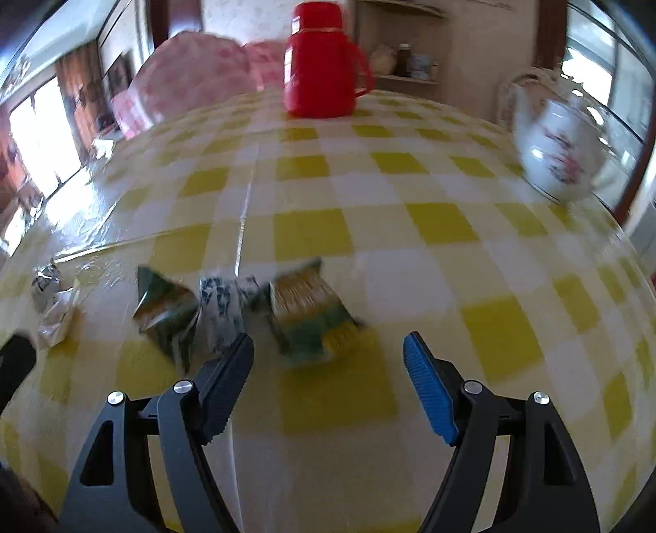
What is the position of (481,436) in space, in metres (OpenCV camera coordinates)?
(0.041, 0.044, 0.048)

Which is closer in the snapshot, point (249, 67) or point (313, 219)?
point (313, 219)

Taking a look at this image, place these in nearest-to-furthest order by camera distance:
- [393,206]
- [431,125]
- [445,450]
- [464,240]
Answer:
[445,450]
[464,240]
[393,206]
[431,125]

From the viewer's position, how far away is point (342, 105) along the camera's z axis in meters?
0.377

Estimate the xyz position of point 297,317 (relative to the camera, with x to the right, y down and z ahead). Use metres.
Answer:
(-0.016, 0.022, 0.122)

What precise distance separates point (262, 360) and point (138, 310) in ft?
0.246

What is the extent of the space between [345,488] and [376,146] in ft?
1.132

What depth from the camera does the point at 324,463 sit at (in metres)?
0.092

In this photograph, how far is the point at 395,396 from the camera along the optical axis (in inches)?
4.47

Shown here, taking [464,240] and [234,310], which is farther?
[464,240]

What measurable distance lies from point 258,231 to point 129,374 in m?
0.142

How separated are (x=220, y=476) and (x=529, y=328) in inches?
8.17

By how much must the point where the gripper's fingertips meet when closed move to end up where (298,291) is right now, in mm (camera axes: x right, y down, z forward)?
(-17, -27, 0)

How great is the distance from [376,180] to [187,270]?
193 millimetres

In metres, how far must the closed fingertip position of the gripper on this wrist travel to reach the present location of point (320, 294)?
0.026

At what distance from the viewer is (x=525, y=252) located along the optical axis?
17.9cm

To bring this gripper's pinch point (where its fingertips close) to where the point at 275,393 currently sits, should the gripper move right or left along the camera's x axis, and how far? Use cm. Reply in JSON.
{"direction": "left", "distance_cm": 2.8}

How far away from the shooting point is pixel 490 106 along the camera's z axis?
0.780 m

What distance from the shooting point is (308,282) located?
0.133 metres

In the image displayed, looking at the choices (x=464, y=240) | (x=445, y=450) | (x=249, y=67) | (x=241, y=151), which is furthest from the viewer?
(x=249, y=67)

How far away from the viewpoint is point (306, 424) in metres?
0.105

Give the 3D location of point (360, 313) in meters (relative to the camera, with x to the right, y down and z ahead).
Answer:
(0.018, 0.024, 0.145)

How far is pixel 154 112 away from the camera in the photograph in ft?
2.213

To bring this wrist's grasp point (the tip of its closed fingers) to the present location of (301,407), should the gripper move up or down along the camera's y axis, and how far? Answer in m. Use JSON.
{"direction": "down", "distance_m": 0.029}

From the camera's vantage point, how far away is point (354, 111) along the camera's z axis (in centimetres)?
41.7

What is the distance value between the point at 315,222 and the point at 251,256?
58 millimetres
